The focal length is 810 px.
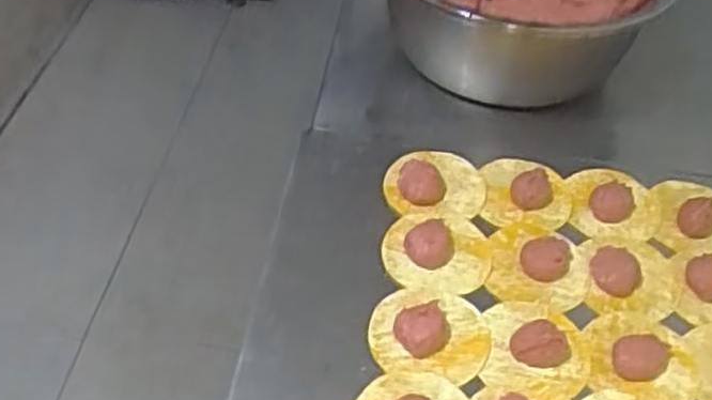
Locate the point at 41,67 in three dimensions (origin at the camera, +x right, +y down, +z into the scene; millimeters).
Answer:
(-740, -310, 1894)

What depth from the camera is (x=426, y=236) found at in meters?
0.61

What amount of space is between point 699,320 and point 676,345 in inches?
1.23

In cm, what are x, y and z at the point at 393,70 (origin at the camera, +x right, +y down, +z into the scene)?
(3.7, -12.7, 78.6)

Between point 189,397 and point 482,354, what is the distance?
975 millimetres

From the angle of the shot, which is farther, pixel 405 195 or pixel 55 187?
pixel 55 187

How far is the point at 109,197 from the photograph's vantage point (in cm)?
173.5

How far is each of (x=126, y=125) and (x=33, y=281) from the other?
1.320 feet

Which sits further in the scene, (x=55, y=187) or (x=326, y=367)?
(x=55, y=187)

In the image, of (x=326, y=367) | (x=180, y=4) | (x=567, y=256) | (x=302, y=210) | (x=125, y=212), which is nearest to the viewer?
(x=326, y=367)

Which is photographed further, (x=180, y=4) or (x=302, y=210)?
(x=180, y=4)

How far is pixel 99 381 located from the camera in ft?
4.69

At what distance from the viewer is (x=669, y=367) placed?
0.56 m

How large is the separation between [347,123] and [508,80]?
0.15m

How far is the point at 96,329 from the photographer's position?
148.3 centimetres

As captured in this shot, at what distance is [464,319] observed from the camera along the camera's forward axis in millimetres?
581

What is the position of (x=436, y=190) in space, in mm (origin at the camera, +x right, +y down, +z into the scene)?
(65, -7, 651)

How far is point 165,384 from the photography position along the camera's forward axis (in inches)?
56.62

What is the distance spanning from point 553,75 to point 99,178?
127.0 cm

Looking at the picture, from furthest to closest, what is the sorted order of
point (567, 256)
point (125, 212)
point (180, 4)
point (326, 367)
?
point (180, 4) > point (125, 212) > point (567, 256) > point (326, 367)

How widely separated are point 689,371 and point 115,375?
111.4cm

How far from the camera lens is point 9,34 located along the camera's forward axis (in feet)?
6.16

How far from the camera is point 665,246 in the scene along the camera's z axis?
25.01 inches
